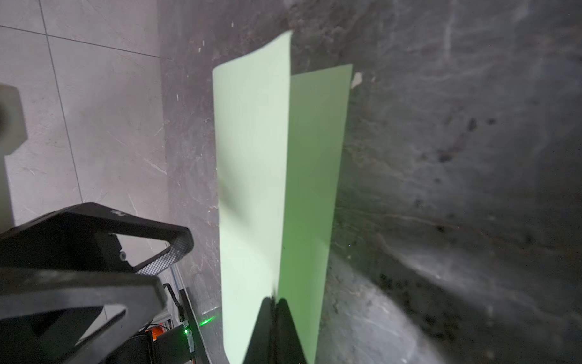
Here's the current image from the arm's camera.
point (334, 208) distance from viewpoint (metres): 0.110
point (346, 26) distance from viewpoint (metres): 0.095
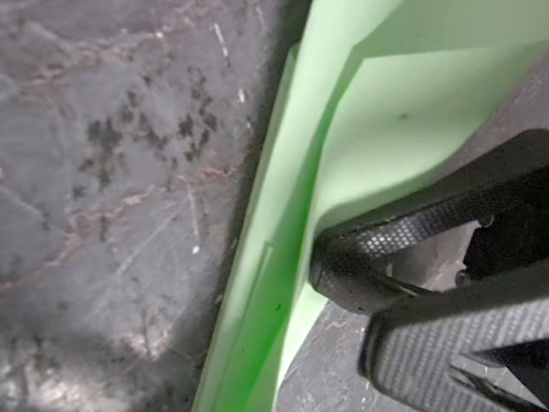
point (191, 389) distance from viewpoint (metres): 0.101
point (111, 32) distance from viewpoint (metres): 0.077
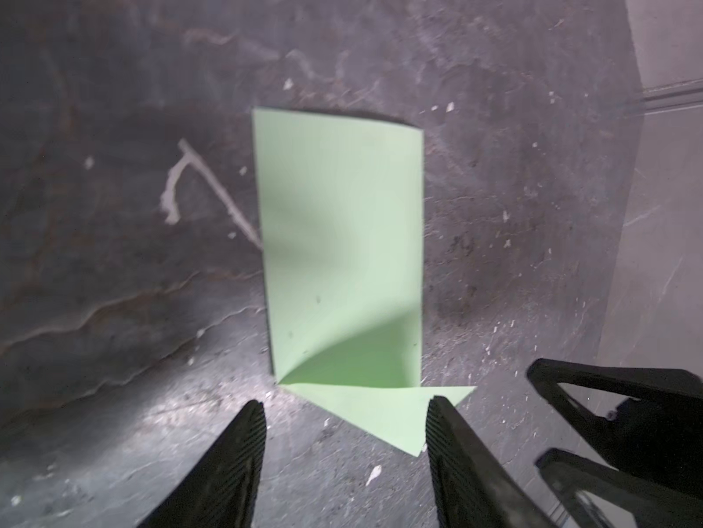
point (179, 507) distance from viewpoint (metres): 0.063
point (352, 287) distance from viewpoint (metres): 0.151
